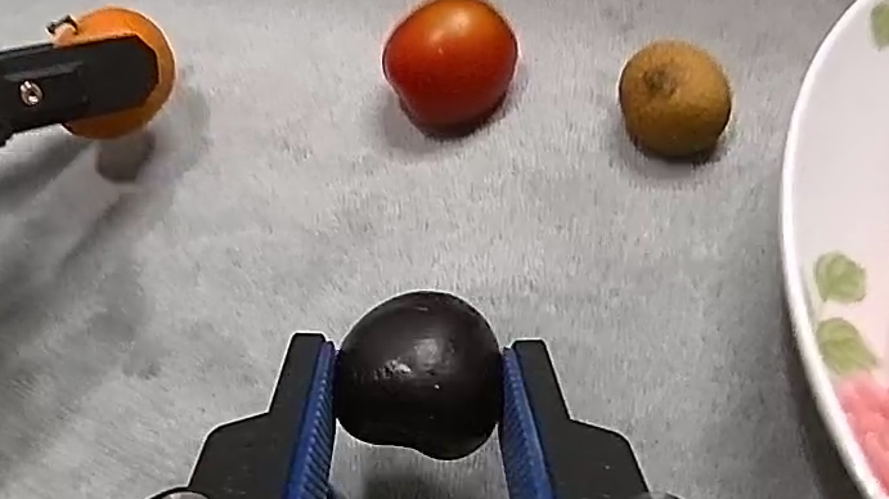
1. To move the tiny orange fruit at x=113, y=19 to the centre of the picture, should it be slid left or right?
right
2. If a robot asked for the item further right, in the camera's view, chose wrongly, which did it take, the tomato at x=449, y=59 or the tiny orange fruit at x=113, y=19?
the tiny orange fruit
